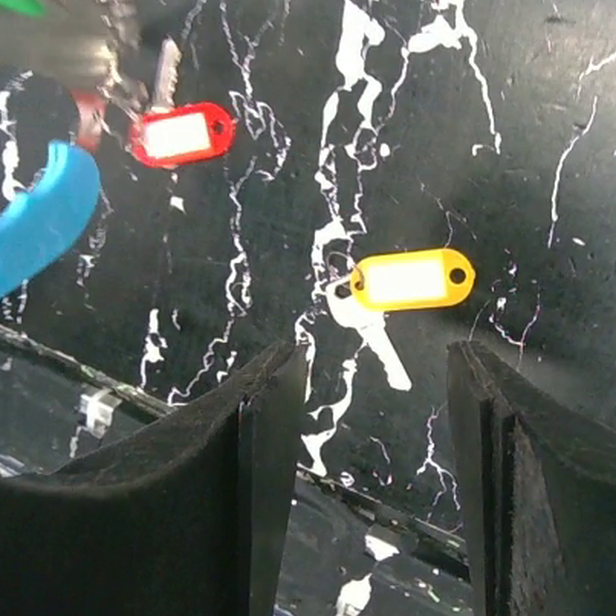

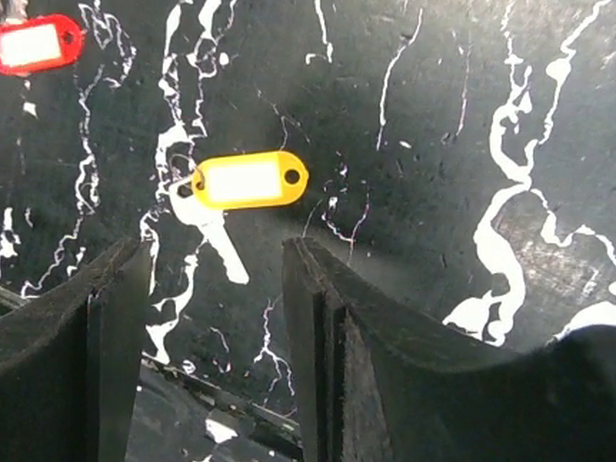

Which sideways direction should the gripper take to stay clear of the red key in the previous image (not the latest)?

right

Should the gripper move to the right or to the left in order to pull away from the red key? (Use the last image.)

right

